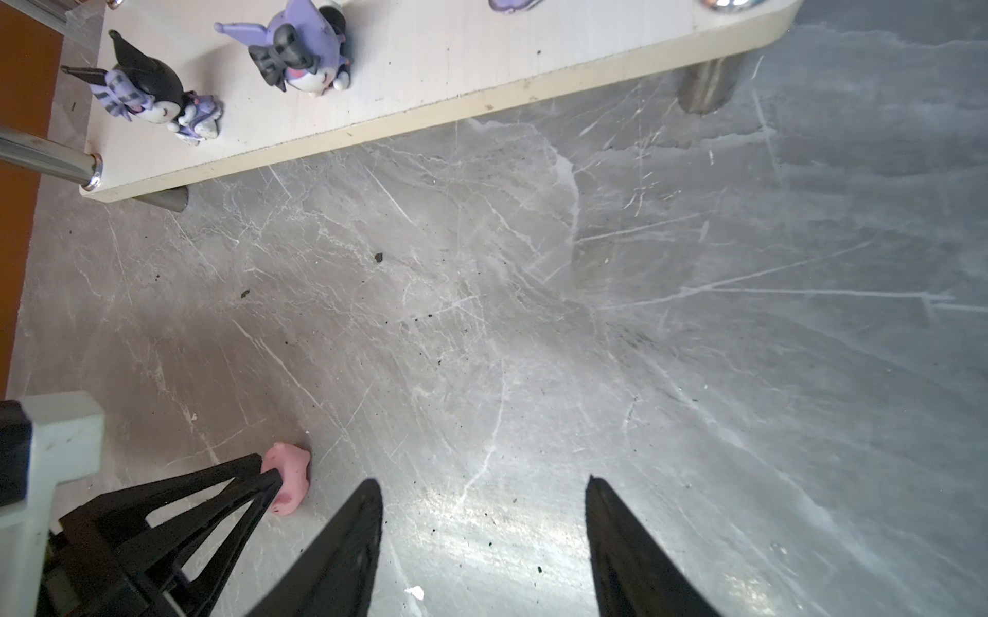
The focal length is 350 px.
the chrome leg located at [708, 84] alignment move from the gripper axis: 11 cm right; 10 cm up.
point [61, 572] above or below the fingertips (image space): Below.
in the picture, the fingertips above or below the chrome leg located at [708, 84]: Below.
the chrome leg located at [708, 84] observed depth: 17 cm.
